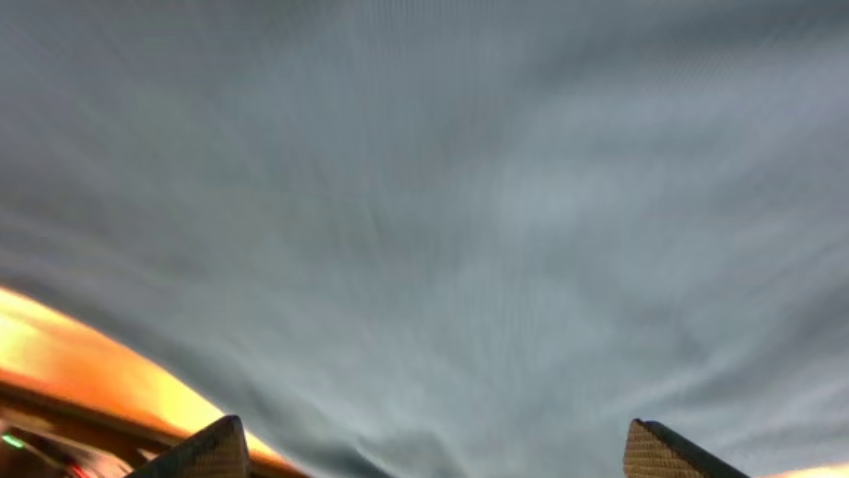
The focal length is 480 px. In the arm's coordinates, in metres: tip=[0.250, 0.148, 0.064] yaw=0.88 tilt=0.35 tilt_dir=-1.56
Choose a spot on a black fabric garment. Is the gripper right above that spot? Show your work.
Black fabric garment: pixel (472, 228)
Spot straight below the gripper: (512, 233)
Error right in the picture ≈ -0.013 m
Error up in the picture ≈ 0.000 m
Picture right, in the arm's axes = (cos(yaw), sin(yaw)) = (cos(0.88), sin(0.88)) = (0.637, 0.771)
Picture up, in the arm's axes = (-sin(yaw), cos(yaw)) = (-0.771, 0.637)
Move = error right × picture right + error up × picture up = -0.013 × (0.637, 0.771) + 0.000 × (-0.771, 0.637) = (-0.008, -0.010) m
Goal = tip + move = (0.250, 0.148) + (-0.008, -0.010) = (0.242, 0.138) m
Distance to move = √((-0.008)² + (-0.010)²) = 0.013 m
Lined up (within 0.02 m)? 0.013 < 0.02, so yes
